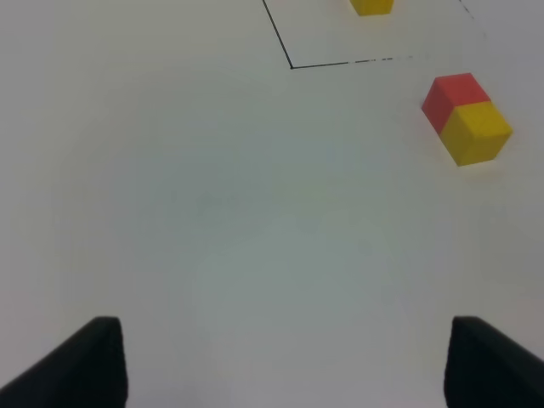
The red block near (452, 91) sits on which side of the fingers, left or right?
right
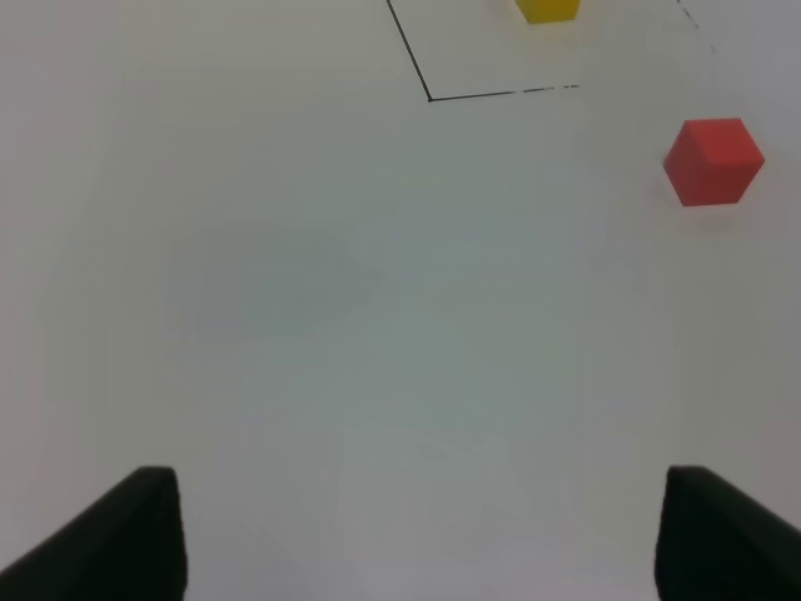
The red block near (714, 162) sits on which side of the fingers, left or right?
right
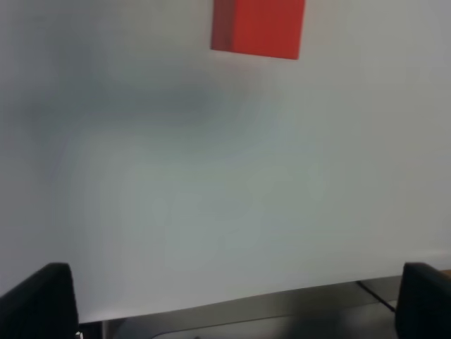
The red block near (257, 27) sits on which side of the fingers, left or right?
right
